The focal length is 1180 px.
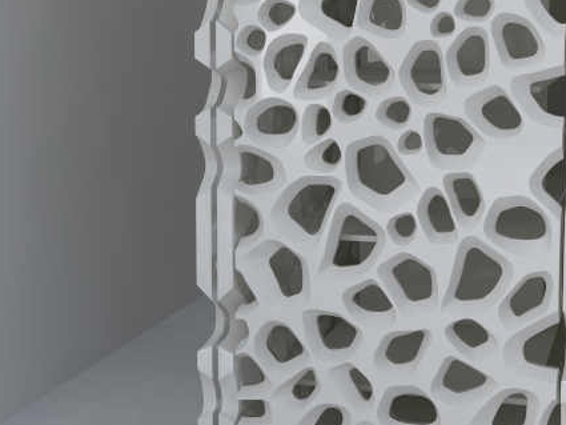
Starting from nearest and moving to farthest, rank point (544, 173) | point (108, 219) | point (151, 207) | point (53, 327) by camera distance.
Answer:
1. point (544, 173)
2. point (53, 327)
3. point (108, 219)
4. point (151, 207)

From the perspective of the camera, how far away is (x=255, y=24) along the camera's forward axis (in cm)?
356

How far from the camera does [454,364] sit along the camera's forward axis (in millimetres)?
4000

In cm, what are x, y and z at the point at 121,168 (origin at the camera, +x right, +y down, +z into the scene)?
(-74, -21, 552)

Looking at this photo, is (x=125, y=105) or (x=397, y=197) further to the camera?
(x=125, y=105)

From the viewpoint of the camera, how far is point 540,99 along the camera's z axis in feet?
13.9

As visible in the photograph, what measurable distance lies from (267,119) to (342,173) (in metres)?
0.55

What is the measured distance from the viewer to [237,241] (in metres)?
3.75

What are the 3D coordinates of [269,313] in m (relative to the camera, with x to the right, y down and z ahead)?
(-0.04, 0.31, 3.71)

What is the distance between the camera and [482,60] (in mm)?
4289

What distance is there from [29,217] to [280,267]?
45.8 inches

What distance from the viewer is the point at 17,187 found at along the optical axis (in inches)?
184

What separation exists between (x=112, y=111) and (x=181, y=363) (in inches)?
46.3

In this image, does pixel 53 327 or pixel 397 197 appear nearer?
pixel 397 197

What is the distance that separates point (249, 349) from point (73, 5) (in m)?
1.96

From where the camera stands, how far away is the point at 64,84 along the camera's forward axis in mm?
4959

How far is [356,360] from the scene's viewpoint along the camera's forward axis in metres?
3.64

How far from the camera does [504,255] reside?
11.3 feet

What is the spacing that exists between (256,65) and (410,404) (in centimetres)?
160

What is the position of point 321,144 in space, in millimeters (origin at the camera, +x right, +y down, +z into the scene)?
(117, -206, 3576)

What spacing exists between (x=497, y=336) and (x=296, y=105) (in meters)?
0.91

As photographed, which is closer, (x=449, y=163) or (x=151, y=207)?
(x=449, y=163)

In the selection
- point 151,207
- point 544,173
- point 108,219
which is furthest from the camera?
point 151,207
